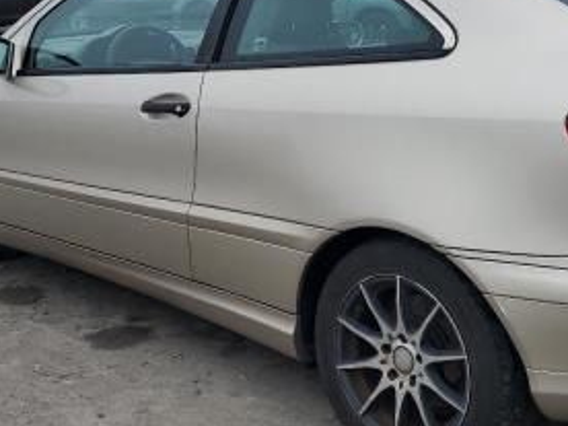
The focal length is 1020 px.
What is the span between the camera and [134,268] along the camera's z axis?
3.66 metres

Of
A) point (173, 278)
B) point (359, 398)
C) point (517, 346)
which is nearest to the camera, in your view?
point (517, 346)

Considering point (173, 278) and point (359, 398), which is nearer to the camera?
point (359, 398)

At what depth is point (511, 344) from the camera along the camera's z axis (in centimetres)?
255

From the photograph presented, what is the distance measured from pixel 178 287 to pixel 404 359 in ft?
3.28

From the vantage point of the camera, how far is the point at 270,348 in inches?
136

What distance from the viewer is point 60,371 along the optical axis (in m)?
3.68

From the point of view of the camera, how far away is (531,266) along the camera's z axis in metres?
2.40

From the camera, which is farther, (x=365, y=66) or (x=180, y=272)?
(x=180, y=272)

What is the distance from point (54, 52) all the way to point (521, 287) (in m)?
2.29

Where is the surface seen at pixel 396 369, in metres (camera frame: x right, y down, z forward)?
(0.31, 0.43, 2.81)

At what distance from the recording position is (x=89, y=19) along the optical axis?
3.90 metres

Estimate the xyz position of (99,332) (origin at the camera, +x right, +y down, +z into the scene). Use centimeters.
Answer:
(-70, 46, 402)

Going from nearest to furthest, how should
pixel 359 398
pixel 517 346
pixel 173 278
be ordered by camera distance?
pixel 517 346 → pixel 359 398 → pixel 173 278

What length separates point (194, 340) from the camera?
3.91m

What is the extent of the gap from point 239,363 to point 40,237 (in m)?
1.00

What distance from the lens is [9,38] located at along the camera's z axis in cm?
416

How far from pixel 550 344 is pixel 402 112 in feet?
2.32

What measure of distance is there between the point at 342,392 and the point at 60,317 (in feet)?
5.28

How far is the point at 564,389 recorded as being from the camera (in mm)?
2439

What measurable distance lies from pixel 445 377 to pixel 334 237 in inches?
19.3

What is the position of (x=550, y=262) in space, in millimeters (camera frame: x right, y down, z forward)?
(628, 117, 2372)
